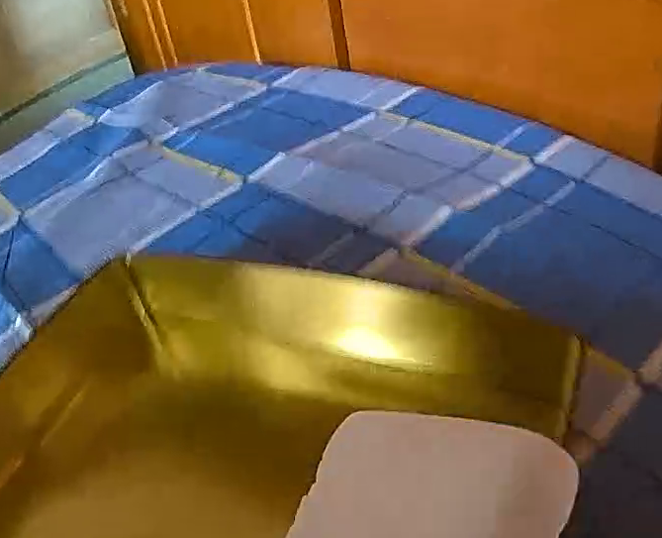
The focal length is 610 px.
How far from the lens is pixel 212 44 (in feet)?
5.17

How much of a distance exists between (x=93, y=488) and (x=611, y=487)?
258 mm

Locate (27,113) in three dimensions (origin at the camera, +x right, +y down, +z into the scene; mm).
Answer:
(-1639, -978, 3052)

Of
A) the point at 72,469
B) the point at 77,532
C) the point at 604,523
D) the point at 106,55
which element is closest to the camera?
the point at 604,523

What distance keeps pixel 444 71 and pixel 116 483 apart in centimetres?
50.6

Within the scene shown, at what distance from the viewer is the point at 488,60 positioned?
0.56 metres

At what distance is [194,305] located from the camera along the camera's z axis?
0.36 meters

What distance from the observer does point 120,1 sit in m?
1.82

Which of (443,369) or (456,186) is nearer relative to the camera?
(443,369)

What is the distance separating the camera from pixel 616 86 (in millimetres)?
465

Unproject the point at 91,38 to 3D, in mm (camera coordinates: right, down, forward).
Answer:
(-1367, -1466, 3277)

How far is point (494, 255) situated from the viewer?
0.38 metres

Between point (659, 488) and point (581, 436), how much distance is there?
4.6 centimetres

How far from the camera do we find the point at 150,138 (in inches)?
25.26

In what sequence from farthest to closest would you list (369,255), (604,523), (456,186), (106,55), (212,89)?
(106,55) → (212,89) → (456,186) → (369,255) → (604,523)

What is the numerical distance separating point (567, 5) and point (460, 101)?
0.15 meters

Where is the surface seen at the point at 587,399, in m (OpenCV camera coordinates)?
(0.128, 0.059, 0.281)

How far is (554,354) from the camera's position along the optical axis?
262 millimetres

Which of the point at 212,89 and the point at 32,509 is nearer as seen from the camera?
the point at 32,509

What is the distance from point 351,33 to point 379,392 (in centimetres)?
51.0

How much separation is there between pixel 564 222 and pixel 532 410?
0.17m

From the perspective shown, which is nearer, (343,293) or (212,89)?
(343,293)

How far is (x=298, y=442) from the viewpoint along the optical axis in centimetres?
29.0
